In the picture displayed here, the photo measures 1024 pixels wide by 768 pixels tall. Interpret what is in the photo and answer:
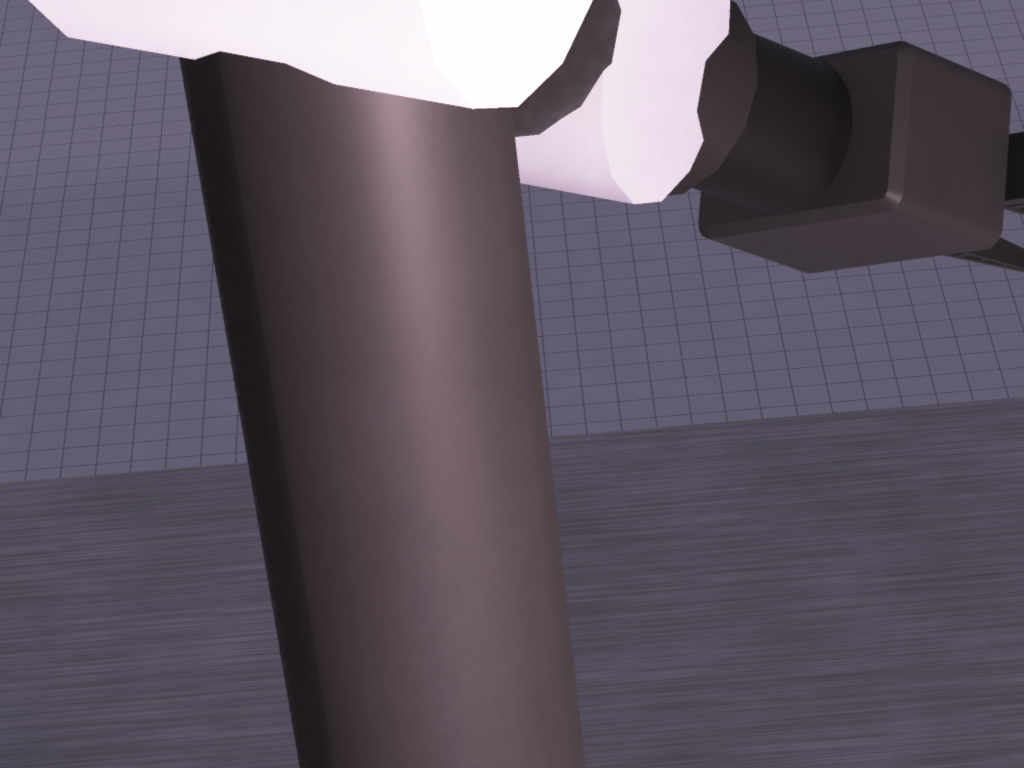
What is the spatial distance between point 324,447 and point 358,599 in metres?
0.042

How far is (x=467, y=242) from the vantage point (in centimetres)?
78.5

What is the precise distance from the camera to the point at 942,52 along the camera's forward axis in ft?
10.669

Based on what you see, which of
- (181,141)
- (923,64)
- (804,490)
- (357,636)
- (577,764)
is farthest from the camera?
(181,141)

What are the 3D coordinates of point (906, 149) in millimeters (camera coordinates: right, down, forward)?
(129, -77, 1185)

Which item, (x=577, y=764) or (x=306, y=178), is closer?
(x=306, y=178)

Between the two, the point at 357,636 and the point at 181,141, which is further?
the point at 181,141

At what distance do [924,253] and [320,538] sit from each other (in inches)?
17.93

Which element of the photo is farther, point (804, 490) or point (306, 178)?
point (804, 490)

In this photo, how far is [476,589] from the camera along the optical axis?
2.729 feet

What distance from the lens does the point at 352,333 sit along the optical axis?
0.787m

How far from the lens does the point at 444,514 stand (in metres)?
0.817

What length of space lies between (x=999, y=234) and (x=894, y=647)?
0.897ft

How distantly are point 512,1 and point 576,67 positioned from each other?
0.900 ft

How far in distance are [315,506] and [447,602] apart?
1.52 inches

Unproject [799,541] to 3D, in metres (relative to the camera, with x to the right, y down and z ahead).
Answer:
(0.120, 0.066, 1.509)

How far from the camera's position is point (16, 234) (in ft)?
10.141

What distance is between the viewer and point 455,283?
2.583 feet

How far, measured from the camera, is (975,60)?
3.234m

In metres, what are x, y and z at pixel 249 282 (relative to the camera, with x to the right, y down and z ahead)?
(-0.057, -0.022, 0.792)

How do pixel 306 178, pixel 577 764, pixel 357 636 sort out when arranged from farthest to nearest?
1. pixel 577 764
2. pixel 357 636
3. pixel 306 178

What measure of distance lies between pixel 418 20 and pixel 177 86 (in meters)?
2.617

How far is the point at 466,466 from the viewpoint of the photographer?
2.668ft
